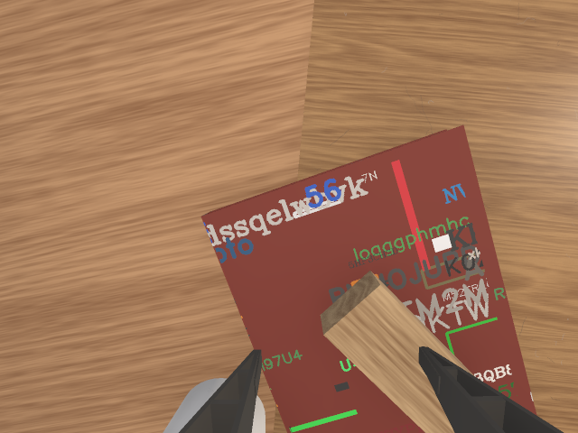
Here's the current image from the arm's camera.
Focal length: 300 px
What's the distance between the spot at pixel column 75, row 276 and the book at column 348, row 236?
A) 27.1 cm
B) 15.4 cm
B
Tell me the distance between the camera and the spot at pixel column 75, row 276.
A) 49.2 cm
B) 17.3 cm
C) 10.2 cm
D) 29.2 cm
B
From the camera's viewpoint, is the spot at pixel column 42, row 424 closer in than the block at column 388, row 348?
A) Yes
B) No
B
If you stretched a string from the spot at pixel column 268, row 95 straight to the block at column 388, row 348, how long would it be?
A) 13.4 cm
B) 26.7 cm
A
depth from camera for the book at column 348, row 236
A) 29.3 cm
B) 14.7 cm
B
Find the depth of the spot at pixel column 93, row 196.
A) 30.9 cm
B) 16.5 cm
B
